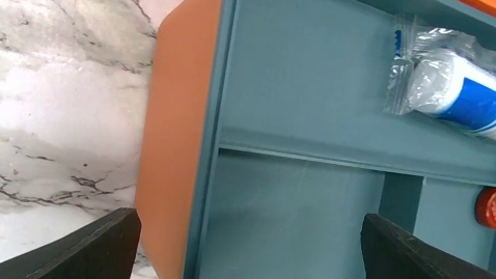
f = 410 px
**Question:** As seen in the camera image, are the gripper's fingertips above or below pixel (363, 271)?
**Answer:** above

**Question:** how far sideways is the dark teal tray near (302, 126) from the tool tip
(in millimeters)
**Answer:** 23 right

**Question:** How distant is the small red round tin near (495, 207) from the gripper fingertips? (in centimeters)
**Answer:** 17.2

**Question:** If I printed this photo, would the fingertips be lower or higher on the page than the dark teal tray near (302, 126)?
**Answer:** lower

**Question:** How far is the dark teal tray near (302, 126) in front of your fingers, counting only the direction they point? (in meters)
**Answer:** 0.047

